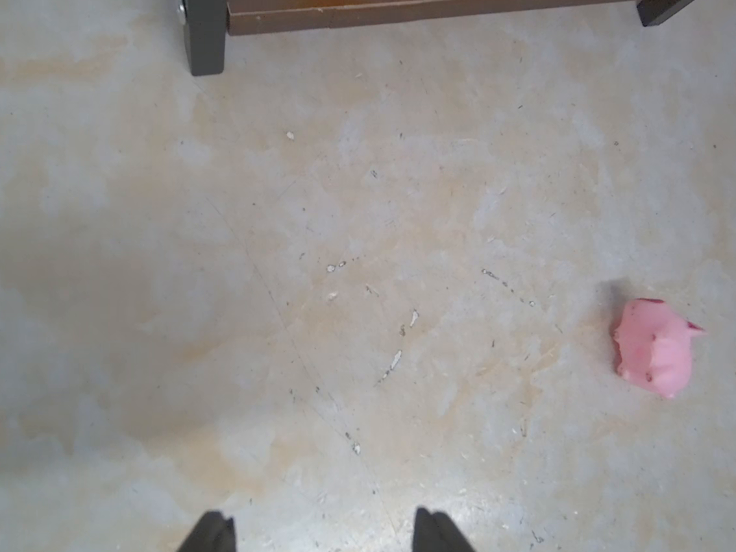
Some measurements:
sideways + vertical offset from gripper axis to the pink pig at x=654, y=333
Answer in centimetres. 17.1 centimetres right / 3.5 centimetres down
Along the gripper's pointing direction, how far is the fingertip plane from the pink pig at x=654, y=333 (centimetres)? around 11.7 centimetres
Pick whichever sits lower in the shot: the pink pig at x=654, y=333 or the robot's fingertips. the robot's fingertips
